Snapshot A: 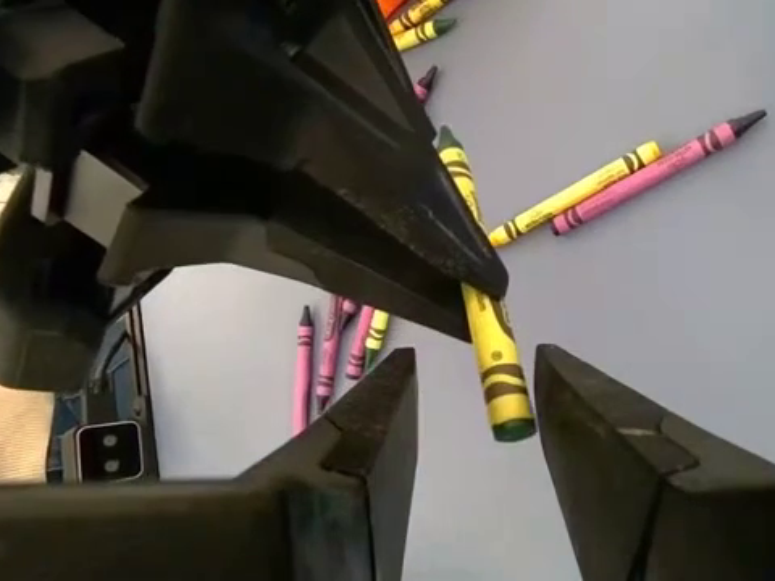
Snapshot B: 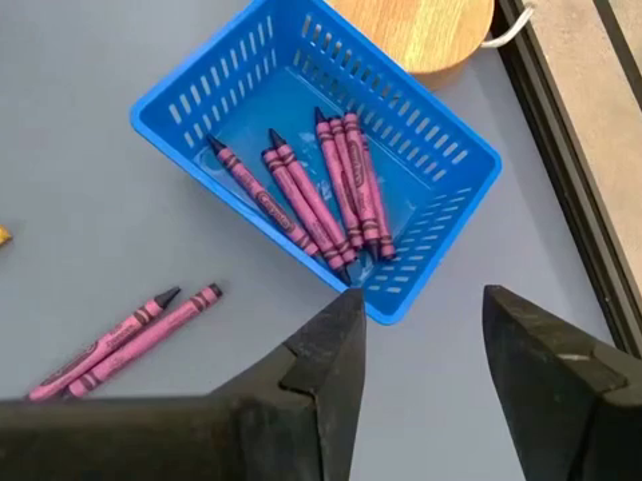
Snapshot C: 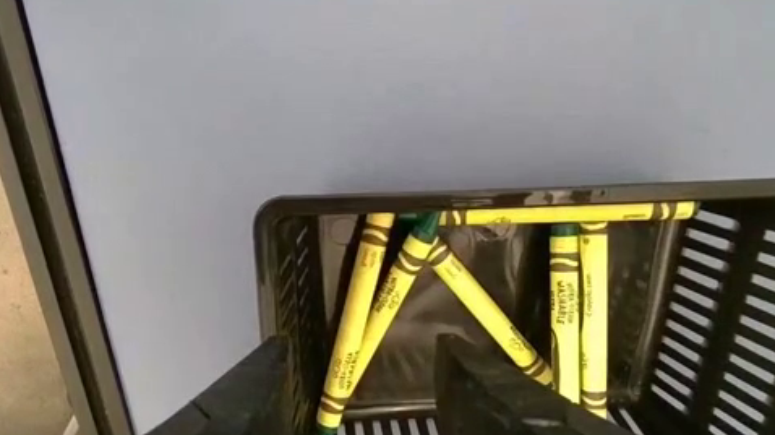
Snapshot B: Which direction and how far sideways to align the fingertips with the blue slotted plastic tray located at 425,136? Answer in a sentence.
The side offset from the fingertips to the blue slotted plastic tray located at 425,136 works out to 0.016 m right.
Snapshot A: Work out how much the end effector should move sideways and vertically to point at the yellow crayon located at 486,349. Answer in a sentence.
To line the gripper up with the yellow crayon located at 486,349, it should move 0.002 m right and 0.008 m up.
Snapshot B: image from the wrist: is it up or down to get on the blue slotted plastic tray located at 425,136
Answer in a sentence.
Pointing the TCP at the blue slotted plastic tray located at 425,136 means moving it in the image up.
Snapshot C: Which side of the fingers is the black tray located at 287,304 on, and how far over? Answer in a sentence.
In the left-right direction, the black tray located at 287,304 is displaced from the claw by 0.020 m left.
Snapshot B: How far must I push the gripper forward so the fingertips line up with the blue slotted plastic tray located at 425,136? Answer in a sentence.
Ignoring sideways offset, the blue slotted plastic tray located at 425,136 is ahead of the fingertips along the approach axis by 0.162 m.
